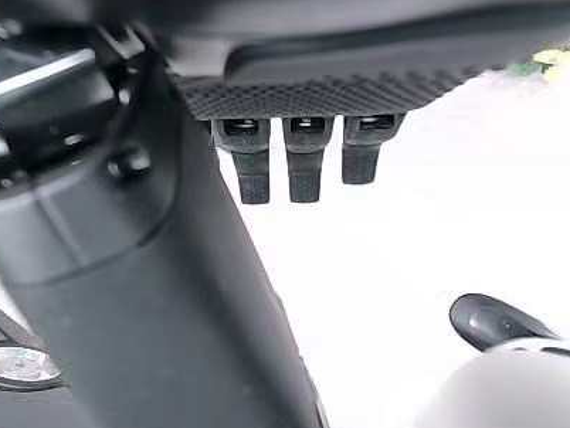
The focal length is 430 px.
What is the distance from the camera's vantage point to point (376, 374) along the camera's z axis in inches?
22.27

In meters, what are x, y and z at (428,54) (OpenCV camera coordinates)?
(0.021, -0.024, 0.067)

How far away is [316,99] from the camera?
0.089 meters

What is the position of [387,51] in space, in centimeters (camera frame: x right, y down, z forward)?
(1.5, -2.4, 6.6)

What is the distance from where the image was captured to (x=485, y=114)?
0.567m

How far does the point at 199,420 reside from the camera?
2.61 inches

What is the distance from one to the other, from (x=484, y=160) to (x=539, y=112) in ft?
0.263

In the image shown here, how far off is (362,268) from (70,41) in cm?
56.9

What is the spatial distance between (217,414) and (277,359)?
0.013m

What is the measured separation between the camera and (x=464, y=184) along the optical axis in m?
0.564

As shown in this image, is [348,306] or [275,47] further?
[348,306]

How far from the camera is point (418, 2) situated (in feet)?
0.187

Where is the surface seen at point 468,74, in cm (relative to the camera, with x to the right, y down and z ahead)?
(3.0, -2.3, 7.4)

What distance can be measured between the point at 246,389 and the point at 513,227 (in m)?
0.545

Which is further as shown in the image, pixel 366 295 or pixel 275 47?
pixel 366 295

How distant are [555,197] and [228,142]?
50.8 centimetres

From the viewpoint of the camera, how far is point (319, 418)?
82mm

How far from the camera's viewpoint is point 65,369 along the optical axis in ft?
0.214

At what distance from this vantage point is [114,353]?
0.060m
